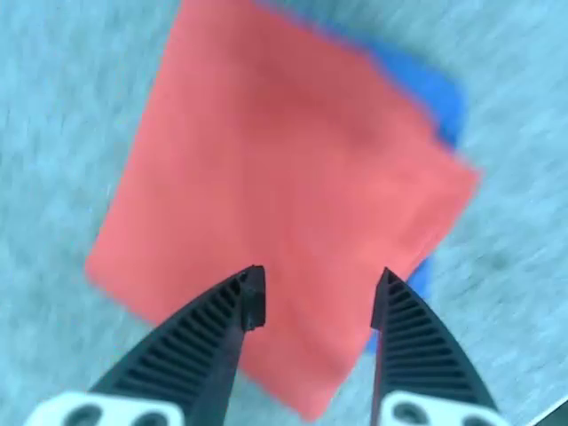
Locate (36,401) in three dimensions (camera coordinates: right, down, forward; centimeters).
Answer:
(-15.8, 11.6, 24.5)

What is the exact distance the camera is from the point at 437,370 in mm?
86

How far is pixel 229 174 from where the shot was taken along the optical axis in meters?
0.197

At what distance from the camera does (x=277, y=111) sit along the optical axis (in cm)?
19.3

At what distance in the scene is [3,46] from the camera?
20.5 centimetres

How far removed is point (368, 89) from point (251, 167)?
0.068 m

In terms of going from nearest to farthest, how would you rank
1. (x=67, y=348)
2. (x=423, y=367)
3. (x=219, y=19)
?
(x=423, y=367) < (x=219, y=19) < (x=67, y=348)

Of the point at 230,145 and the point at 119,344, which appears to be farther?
the point at 119,344

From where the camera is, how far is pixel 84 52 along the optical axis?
0.677ft

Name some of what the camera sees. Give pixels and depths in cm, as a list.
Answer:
- folded blue shirt (426, 84): 21.1 cm
- red shirt (284, 169): 19.4 cm

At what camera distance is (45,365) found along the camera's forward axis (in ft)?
0.788

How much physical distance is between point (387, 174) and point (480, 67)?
0.082m

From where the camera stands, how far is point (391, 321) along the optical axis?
102mm

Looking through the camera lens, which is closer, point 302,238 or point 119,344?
point 302,238

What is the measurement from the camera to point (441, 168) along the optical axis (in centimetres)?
19.2

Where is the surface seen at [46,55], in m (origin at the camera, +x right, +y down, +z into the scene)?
(-0.127, -0.081, 0.206)

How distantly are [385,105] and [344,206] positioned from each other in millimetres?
52

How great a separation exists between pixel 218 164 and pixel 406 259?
0.104 meters
